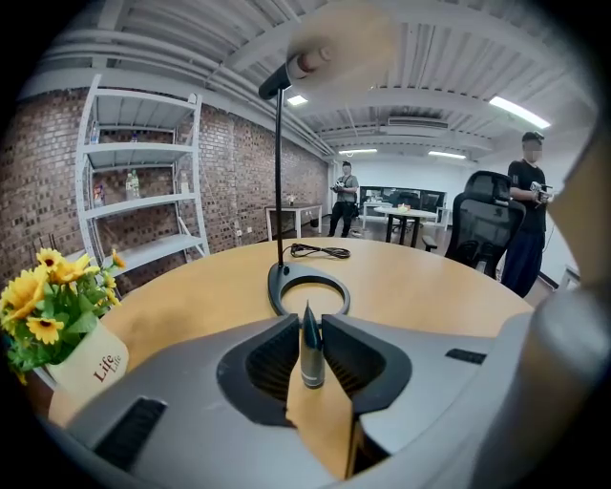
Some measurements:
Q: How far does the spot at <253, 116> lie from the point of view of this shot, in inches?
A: About 81.9 inches.
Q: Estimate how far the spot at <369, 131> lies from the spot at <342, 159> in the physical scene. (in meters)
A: About 1.646 meters.
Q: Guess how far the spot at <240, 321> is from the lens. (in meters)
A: About 0.210 meters.
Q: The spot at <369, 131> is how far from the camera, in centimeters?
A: About 330.3 centimeters.
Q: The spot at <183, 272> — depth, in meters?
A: About 0.340 meters.
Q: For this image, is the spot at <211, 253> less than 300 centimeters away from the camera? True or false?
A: True.
